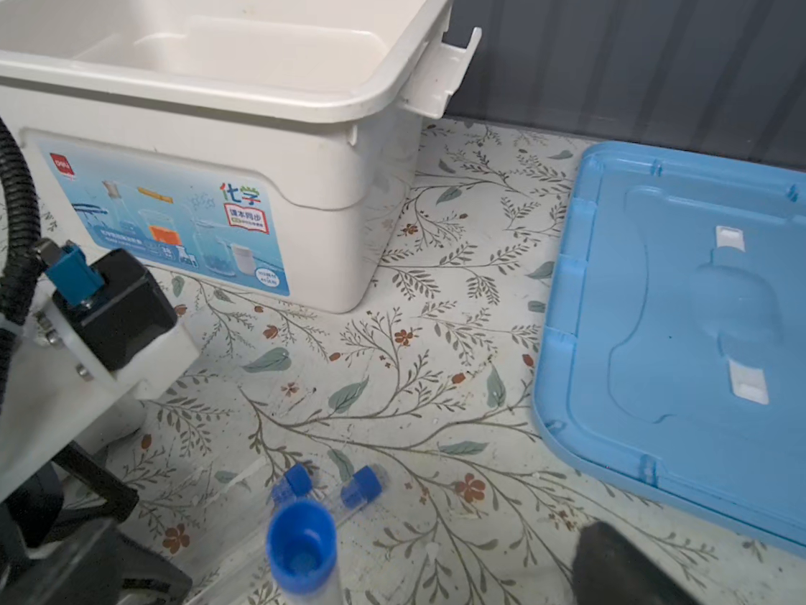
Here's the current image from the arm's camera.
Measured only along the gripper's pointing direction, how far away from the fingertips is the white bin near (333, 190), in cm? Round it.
20 cm
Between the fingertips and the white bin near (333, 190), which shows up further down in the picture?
the fingertips
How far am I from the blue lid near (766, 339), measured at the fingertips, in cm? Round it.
36 cm
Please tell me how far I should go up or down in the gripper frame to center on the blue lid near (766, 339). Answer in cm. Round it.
down: 9 cm
